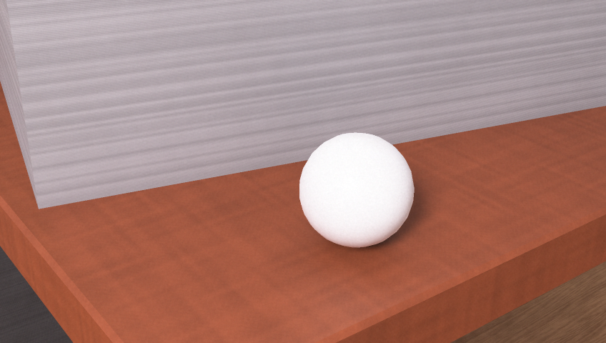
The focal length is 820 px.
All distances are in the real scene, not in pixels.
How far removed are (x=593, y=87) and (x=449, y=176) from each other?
0.12m

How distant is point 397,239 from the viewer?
0.32 m

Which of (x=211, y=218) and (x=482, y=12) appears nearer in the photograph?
(x=211, y=218)

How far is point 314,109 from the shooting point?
36.7 centimetres

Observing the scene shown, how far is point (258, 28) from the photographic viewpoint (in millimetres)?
339

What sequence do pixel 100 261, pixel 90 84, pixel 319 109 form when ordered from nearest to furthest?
1. pixel 100 261
2. pixel 90 84
3. pixel 319 109

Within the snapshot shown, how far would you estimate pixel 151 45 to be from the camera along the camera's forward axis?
0.32 metres

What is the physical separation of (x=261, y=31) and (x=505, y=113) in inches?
5.65

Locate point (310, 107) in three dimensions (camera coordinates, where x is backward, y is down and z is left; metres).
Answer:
(-0.365, -0.029, -0.003)

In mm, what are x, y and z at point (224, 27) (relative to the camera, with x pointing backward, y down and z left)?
(-333, -58, 32)

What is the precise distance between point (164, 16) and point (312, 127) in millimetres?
87

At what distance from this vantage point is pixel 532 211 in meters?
0.34

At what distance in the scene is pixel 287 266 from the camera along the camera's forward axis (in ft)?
0.98

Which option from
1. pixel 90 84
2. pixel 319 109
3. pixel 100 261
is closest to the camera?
pixel 100 261

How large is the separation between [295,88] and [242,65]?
28 mm

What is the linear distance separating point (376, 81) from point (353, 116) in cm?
1.9

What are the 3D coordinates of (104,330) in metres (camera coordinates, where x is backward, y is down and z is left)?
(-0.267, 0.052, 0.065)

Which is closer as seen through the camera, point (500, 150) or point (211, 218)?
point (211, 218)

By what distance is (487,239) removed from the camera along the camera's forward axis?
0.32 metres

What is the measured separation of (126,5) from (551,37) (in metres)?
0.21

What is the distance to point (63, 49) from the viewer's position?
1.018ft

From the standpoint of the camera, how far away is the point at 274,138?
36.5cm
